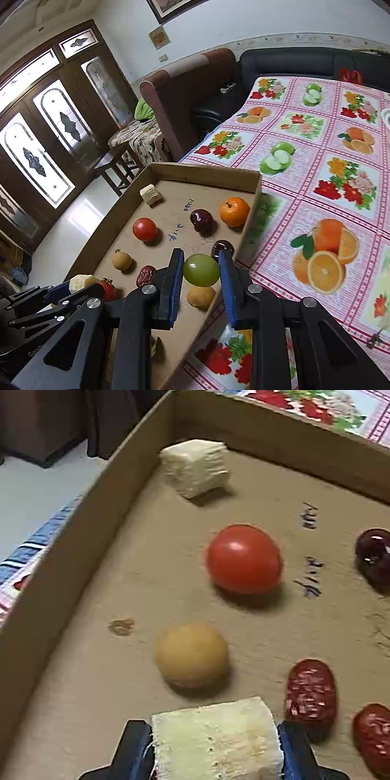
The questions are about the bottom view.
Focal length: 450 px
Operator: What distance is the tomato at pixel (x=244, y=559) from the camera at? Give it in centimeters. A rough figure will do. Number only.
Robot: 20
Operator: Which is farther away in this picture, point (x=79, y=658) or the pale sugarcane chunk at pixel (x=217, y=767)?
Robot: point (x=79, y=658)
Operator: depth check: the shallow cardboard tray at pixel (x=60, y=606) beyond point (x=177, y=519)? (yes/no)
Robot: no
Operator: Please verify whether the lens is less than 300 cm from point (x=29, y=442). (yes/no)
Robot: yes
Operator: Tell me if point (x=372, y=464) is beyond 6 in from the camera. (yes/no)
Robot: yes
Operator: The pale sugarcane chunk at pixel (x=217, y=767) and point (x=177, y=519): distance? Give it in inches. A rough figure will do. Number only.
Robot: 7
